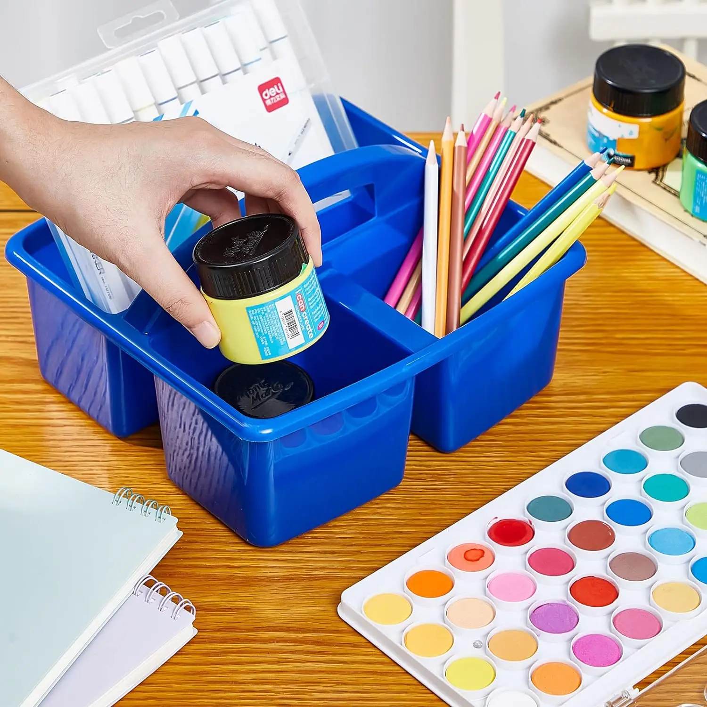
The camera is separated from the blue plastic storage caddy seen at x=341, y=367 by 92 cm.
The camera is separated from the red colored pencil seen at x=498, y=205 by 94 cm.
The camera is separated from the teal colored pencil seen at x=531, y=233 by 92 cm.
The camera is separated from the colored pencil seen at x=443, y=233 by 91 cm.
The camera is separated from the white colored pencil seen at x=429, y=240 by 92 cm.
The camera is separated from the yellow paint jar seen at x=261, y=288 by 80 cm.
